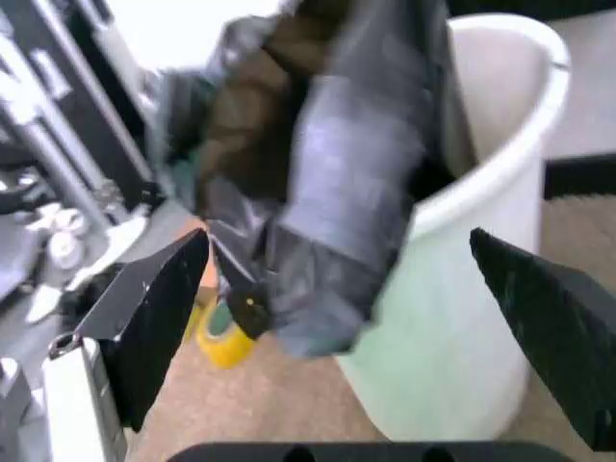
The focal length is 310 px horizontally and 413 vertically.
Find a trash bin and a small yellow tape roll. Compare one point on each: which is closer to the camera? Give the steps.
Trash bin: at (437, 372), depth ≈ 24.9 cm
Small yellow tape roll: at (223, 342), depth ≈ 54.9 cm
Depths: 24.9 < 54.9
Closer: trash bin
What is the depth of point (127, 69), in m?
1.163
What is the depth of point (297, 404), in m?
0.461
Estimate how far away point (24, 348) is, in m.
1.043
